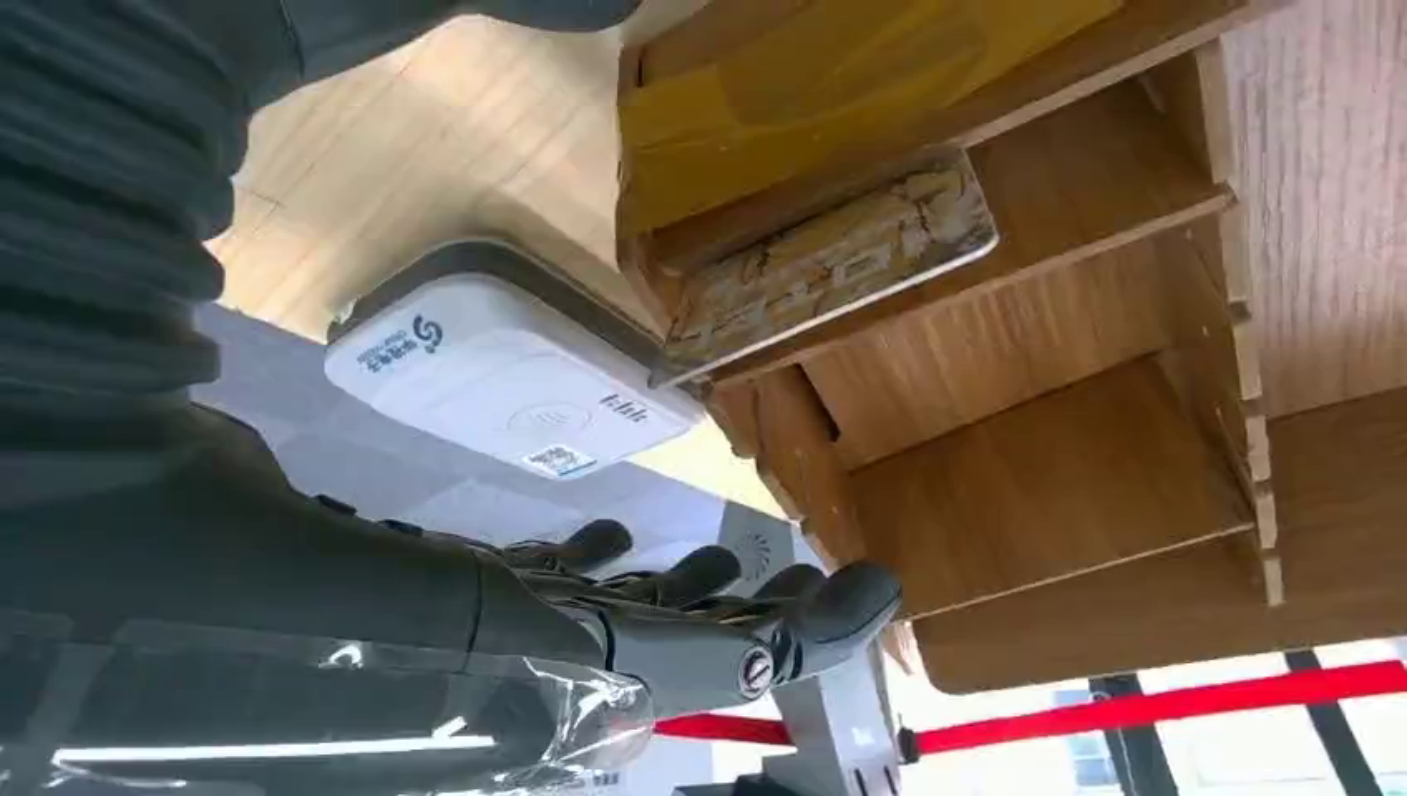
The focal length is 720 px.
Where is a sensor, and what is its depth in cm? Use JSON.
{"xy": [505, 373], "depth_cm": 24.4}
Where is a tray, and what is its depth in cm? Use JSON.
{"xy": [1062, 499], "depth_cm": 19.4}
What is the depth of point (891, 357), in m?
0.204
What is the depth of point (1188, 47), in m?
0.104
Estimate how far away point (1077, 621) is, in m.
0.209
